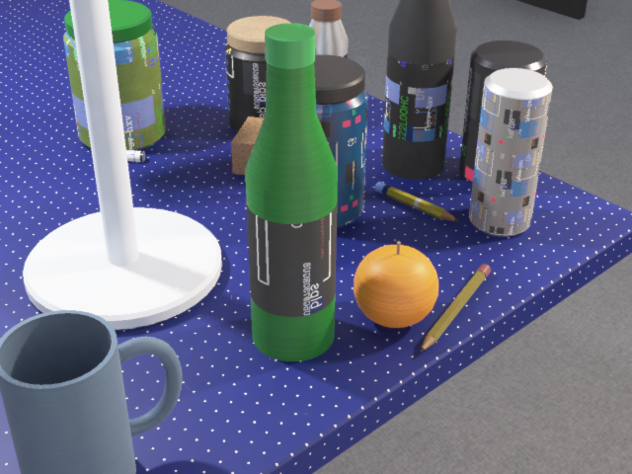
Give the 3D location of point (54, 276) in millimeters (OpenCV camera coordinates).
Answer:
(-201, 30, 708)

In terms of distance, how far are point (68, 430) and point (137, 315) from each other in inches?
7.20

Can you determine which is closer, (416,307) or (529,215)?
(416,307)

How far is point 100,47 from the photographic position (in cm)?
62.2

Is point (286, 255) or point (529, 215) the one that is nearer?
point (286, 255)

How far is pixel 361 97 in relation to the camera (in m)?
0.739

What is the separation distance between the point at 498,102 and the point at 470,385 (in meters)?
0.991

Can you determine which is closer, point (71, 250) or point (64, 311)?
point (64, 311)

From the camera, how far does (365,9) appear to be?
323.2cm

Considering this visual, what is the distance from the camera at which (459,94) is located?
264.6cm

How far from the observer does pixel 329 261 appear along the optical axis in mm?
616

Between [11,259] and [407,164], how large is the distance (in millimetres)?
360

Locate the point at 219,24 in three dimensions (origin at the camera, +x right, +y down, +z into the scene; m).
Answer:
(-0.325, -0.718, 3.104)

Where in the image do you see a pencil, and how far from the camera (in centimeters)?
[414, 201], 81.4 centimeters

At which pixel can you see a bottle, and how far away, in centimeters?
(291, 207), 57.7 centimeters

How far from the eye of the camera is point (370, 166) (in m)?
0.883

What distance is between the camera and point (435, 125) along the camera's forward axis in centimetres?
83.6

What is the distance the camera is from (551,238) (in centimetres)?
78.0

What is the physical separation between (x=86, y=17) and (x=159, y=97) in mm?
291
